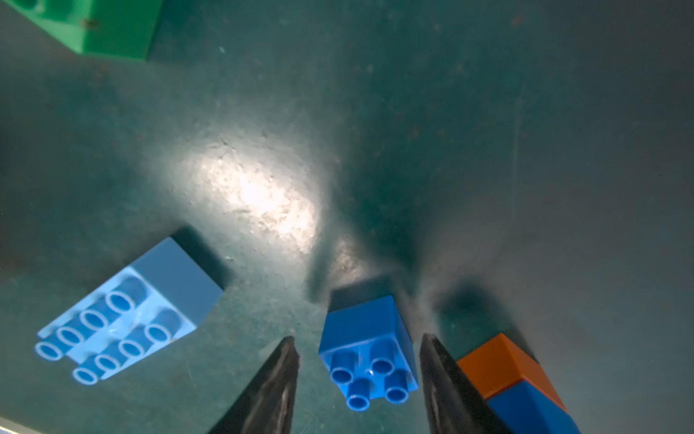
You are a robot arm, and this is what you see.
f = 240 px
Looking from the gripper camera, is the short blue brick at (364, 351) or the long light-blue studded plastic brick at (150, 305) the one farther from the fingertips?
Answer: The long light-blue studded plastic brick.
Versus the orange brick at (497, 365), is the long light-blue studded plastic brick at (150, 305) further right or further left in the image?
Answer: Left.
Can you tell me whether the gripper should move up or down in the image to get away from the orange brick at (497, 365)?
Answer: Up.
